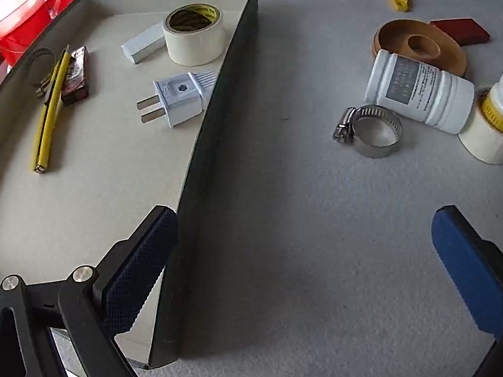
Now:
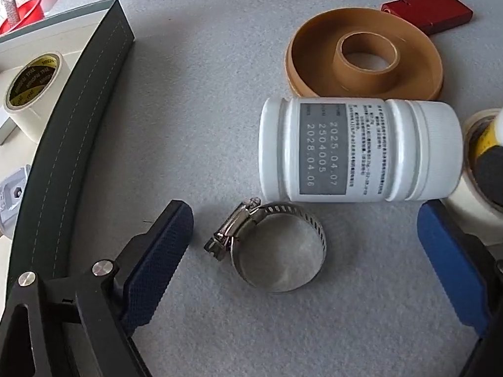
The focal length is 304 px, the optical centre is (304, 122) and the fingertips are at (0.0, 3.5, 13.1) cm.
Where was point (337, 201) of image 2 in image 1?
[403, 114]
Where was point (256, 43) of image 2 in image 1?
[347, 30]
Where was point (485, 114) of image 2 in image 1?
[487, 86]
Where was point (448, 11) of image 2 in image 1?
[473, 32]
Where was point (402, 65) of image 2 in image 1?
[441, 58]
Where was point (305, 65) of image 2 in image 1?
[385, 47]
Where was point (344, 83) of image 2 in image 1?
[411, 57]
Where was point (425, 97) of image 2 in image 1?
[456, 74]
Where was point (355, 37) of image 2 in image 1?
[415, 37]
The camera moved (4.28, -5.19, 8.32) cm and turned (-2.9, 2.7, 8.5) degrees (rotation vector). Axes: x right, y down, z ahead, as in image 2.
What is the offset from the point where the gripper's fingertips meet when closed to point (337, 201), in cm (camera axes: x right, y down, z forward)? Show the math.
In image 1: (403, 114)
Lens distortion: small
With the camera's turn undone = (403, 114) rotated by (2.9, -2.7, -8.5) degrees = (384, 85)
Disparity in y = 85 - 201 = -116 px
Pixels from centre = 85 - 122 = -37 px
Depth = (focal length · move down - pixels from centre · move ahead) / disparity = (304 · (-5.19) - (-37) · 8.32) / (-116) = (-1577.76 - (-307.84)) / (-116) = -1269.92 / (-116) = 10.9 cm
Right of the camera = (x - centre x) · depth / focal length = (337 - 304) · 10.9 / 304 = 1.2 cm
Down from the camera = (y - centre y) · depth / focal length = (201 - 122) · 10.9 / 304 = 2.8 cm
Offset = (right, down, depth) - fingertips = (1.2, 2.8, 10.9) - (0.0, 3.5, 13.1) = (1.2, -0.7, -2.2) cm
Between the fingers? maybe
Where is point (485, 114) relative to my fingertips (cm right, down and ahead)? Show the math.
In image 1: (487, 86)
Lens distortion: too large to triangulate
Estimated depth ≈ 11.1 cm
Right of the camera ≈ 7.6 cm
Down from the camera ≈ -0.4 cm
Offset = (right, down, depth) - fingertips = (7.6, -0.4, 11.1) - (0.0, 3.5, 13.1) = (7.6, -3.9, -2.0) cm
Between the fingers? no
